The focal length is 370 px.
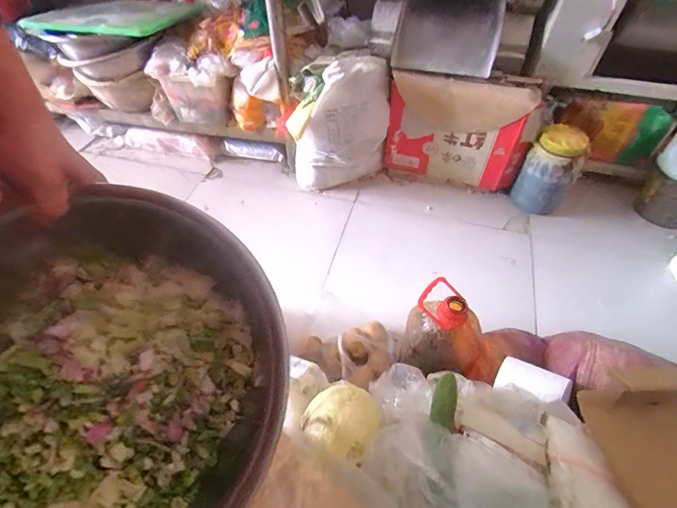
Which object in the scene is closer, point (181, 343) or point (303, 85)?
point (181, 343)

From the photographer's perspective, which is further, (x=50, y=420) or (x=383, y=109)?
(x=383, y=109)

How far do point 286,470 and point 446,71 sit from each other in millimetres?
1166

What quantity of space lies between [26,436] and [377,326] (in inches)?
30.24

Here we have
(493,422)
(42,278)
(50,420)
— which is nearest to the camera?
(50,420)

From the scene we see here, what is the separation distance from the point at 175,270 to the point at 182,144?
1.330 m

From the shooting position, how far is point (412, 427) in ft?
1.593

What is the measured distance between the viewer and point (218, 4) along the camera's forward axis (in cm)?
142.9

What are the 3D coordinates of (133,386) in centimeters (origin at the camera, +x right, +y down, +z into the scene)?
(-19.6, 12.7, 35.3)

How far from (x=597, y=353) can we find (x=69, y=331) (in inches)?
31.24

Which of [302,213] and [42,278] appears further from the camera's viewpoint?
[302,213]

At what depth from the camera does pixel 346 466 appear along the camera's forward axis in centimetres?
47.4

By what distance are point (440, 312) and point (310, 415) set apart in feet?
1.021

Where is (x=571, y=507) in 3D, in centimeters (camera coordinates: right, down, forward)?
(28.0, 30.4, 44.1)

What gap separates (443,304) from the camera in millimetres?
699

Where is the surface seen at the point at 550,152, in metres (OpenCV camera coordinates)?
(0.665, -0.317, 1.152)

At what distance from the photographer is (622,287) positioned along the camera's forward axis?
4.170ft

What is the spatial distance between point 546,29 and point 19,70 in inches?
53.51

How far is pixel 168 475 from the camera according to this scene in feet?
1.157

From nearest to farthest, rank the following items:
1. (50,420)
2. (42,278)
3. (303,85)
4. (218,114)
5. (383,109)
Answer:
1. (50,420)
2. (42,278)
3. (303,85)
4. (383,109)
5. (218,114)

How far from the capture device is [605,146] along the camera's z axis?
132.8 cm

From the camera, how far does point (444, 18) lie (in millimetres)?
1405

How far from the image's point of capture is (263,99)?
1245 millimetres
